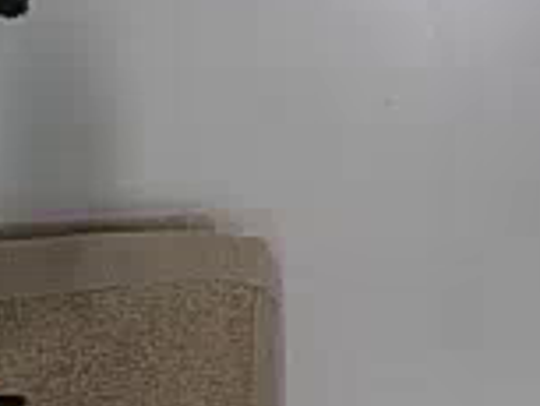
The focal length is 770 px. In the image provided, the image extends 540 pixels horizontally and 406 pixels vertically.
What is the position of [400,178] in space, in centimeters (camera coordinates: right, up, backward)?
(4.7, 0.9, -26.9)

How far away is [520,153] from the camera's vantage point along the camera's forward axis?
0.944ft

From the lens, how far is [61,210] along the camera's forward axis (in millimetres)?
228

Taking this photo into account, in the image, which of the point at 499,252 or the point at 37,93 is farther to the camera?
the point at 499,252

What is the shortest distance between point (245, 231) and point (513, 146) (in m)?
0.112

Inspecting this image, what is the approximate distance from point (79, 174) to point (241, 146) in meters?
0.051

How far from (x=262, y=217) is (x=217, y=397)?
59 millimetres

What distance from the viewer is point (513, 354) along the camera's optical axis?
0.946 feet

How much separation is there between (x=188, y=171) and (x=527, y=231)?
135mm

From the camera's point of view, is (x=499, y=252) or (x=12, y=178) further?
(x=499, y=252)

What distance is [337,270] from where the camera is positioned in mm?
261

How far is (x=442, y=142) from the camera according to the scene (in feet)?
0.902

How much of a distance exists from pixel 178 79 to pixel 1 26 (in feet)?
0.170

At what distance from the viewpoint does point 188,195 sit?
24.1cm

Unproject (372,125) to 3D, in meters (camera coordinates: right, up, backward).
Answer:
(0.036, 0.027, -0.265)

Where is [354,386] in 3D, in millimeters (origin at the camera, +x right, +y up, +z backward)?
(30, -64, -264)

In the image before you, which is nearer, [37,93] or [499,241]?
[37,93]

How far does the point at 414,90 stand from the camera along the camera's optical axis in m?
0.270

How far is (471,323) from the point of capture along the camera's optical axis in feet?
0.921

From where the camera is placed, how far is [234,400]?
0.248 metres

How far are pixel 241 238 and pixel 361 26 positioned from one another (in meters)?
0.084
